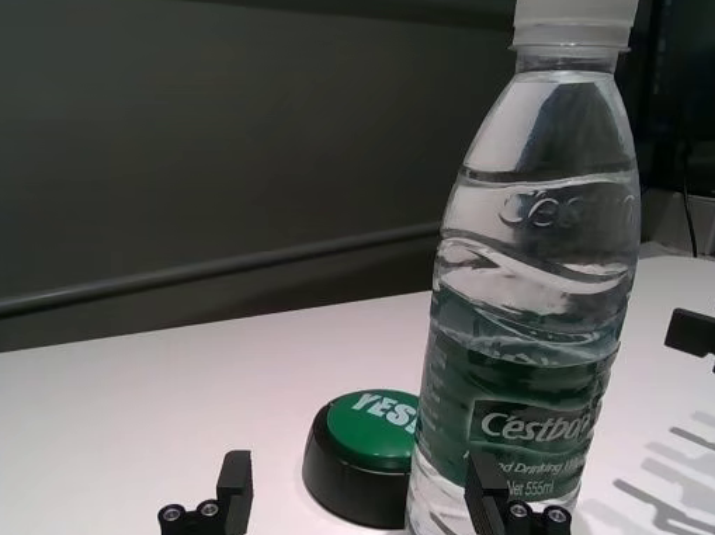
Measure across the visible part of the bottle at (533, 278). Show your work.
Real span ≈ 5.4 cm
Endpoints: (436, 261), (628, 296)
Span in the image = √((628 - 436)² + (296 - 261)²) = 195 px
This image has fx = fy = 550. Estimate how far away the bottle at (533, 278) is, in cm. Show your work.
Depth = focal length × real span / span in the image = 550 × 5.4 / 195 = 15.2 cm
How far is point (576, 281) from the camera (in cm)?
14.6
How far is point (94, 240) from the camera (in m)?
0.847
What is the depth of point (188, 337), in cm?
46.3
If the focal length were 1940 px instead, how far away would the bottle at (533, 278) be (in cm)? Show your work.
Depth = focal length × real span / span in the image = 1940 × 5.4 / 195 = 53.7 cm
